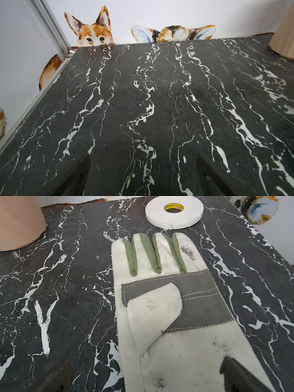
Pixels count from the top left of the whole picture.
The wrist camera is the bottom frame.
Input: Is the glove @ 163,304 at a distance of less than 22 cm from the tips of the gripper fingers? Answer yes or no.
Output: Yes
